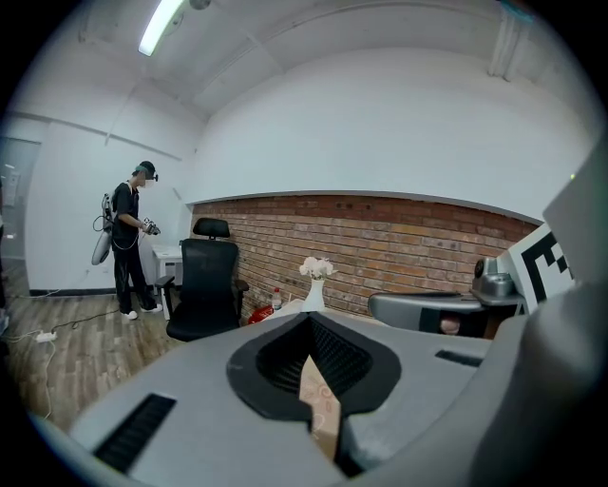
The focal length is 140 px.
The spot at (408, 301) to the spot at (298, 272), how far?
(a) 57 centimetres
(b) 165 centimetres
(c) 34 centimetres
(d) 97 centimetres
(d)
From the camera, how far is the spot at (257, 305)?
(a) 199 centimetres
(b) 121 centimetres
(b)
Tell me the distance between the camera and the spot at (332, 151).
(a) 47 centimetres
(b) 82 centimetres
(b)
